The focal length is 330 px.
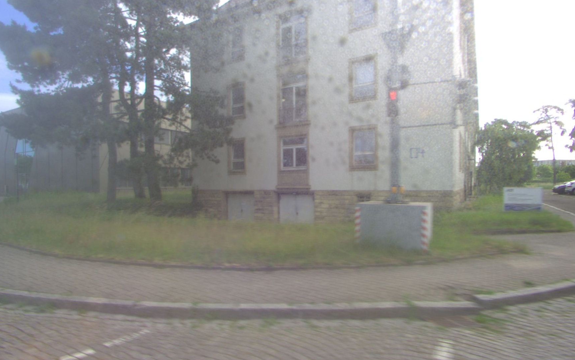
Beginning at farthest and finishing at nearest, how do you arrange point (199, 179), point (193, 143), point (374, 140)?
point (199, 179) > point (374, 140) > point (193, 143)

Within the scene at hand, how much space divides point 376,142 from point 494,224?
665 centimetres

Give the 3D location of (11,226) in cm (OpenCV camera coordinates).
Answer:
(-798, 128, 930)

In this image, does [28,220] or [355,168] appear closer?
[28,220]

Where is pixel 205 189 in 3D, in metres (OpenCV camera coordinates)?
(-5.68, 0.64, 22.63)

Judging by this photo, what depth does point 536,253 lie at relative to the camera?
7069 mm

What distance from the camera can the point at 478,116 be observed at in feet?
21.9

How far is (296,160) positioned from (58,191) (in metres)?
22.5

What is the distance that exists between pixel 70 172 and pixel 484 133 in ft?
130

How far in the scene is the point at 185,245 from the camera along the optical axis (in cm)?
709

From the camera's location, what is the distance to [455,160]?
15480 mm

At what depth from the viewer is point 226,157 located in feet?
71.2

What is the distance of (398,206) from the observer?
6.54 meters

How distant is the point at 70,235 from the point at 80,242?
0.50 m

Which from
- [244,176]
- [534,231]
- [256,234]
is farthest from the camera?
[244,176]

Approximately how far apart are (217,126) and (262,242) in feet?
43.9

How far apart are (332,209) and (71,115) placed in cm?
1291

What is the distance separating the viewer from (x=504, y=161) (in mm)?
29682

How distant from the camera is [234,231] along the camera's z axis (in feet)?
26.4

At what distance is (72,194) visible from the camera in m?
26.0

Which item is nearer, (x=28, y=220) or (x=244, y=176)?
(x=28, y=220)

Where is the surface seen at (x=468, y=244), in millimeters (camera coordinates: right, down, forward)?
(3929, 1340, 7076)

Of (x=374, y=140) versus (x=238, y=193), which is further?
(x=238, y=193)
